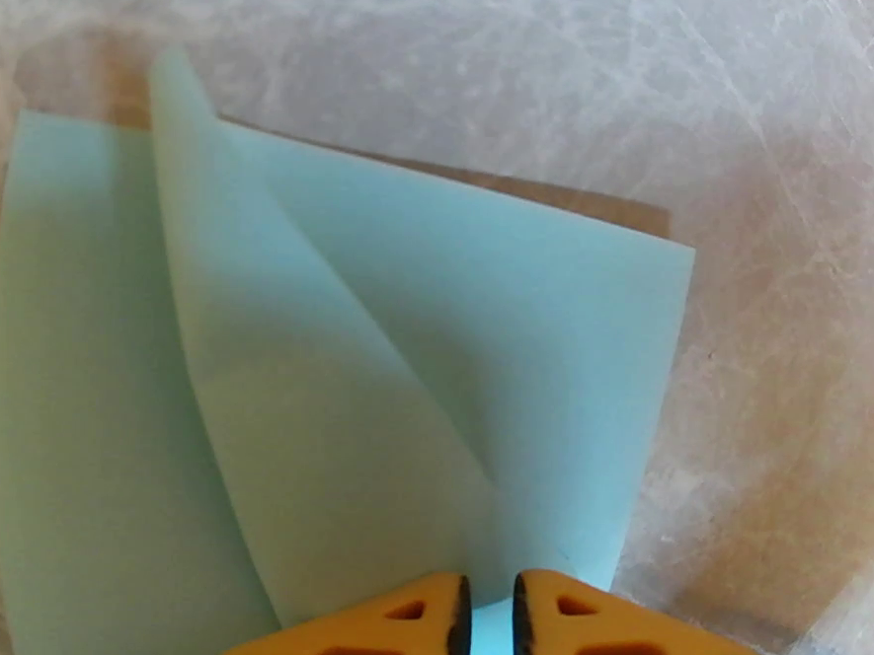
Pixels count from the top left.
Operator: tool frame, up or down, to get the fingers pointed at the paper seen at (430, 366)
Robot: Up.
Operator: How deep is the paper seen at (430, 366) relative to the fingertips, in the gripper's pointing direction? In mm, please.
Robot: Roughly 10 millimetres.
